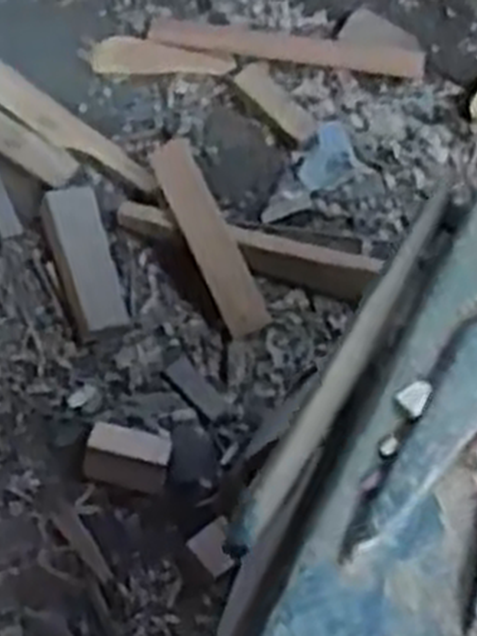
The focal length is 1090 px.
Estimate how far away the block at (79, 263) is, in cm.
143.2
